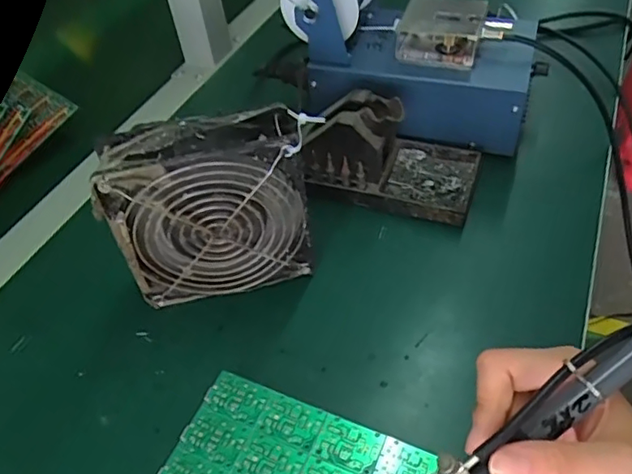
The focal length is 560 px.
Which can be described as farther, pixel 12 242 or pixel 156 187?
pixel 12 242

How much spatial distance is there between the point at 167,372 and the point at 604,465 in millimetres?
248

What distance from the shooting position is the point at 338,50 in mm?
461

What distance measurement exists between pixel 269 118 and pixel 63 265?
0.202m

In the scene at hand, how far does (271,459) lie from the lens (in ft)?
0.998

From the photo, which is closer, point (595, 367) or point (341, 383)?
point (595, 367)

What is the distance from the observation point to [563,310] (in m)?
0.400

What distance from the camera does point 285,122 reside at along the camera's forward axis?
0.348 metres

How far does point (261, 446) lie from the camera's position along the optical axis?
309 mm

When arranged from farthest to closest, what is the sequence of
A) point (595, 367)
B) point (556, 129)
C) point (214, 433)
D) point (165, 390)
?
point (556, 129)
point (165, 390)
point (214, 433)
point (595, 367)

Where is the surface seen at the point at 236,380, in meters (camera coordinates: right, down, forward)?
(-0.048, 0.086, 0.337)

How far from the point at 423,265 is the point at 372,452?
0.152m

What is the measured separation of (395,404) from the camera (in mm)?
334

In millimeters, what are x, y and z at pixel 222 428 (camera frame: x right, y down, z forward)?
(-53, 108, 318)

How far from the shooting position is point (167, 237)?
1.156 feet

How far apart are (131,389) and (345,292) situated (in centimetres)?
15.4

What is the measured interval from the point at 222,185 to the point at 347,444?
16.3cm

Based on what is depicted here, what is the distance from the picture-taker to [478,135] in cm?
46.6

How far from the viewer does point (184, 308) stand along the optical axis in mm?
395

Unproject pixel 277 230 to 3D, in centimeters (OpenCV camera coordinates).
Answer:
(-2.5, -0.4, 36.6)

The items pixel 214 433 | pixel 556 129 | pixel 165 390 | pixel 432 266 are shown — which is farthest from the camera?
pixel 556 129

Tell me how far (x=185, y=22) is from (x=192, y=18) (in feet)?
0.036

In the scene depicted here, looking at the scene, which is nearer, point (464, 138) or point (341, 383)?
point (341, 383)
